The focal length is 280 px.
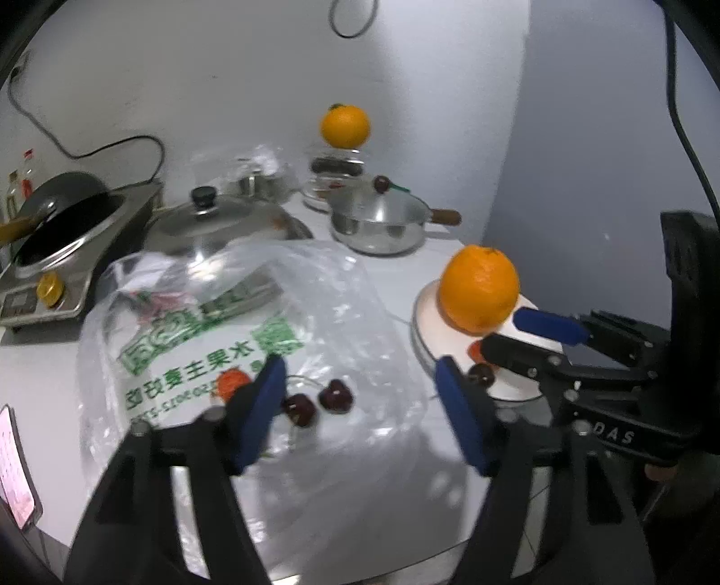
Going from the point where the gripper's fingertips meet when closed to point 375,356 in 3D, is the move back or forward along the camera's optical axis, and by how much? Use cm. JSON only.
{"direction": "forward", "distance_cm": 5.0}

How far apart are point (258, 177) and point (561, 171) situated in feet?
1.88

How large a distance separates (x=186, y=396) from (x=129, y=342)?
0.10 m

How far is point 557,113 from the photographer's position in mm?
354

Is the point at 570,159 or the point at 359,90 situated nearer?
the point at 570,159

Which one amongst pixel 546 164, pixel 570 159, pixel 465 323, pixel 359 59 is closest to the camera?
pixel 465 323

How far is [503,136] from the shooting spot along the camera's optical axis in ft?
2.21

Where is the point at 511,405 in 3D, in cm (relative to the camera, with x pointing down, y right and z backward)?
(10.0, 13.4, -20.1)

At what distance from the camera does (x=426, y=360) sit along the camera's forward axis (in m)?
0.24

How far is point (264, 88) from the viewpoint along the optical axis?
456 mm

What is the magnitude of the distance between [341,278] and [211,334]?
165 mm

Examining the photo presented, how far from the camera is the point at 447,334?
0.29 m

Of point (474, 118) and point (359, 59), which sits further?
point (474, 118)

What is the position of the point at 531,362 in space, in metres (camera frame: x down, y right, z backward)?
(0.037, 0.089, -0.120)

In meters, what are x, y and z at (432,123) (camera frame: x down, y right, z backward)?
(-0.437, 0.192, -0.610)

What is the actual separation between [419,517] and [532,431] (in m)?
0.15

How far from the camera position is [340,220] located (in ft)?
1.30

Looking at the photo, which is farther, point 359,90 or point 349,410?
point 359,90

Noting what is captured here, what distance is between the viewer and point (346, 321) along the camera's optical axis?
0.19 metres

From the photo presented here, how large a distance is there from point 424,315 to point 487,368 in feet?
0.30

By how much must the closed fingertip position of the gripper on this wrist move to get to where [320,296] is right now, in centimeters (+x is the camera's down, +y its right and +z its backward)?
(-3.1, -2.8, -6.7)

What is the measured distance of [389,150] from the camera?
0.63 m

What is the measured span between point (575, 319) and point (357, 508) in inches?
7.90

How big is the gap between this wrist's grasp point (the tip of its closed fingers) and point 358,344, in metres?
0.05

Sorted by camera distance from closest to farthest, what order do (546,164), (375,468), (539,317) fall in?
(539,317)
(375,468)
(546,164)

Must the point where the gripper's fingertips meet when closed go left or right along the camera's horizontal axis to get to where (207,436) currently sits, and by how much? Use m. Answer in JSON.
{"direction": "left", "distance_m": 0.043}

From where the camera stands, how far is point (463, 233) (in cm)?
86.5
